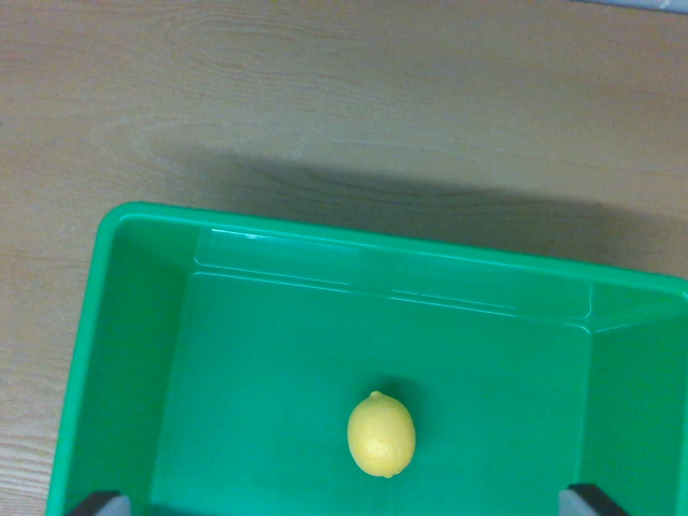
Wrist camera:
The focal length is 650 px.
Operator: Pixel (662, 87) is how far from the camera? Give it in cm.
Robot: Its depth is about 57.9 cm.
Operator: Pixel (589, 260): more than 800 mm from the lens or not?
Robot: No
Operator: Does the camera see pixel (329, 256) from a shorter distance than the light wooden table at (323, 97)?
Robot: Yes
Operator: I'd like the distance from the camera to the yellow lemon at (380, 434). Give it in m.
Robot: About 0.495 m from the camera.
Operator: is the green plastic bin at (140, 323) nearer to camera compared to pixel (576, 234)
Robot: Yes
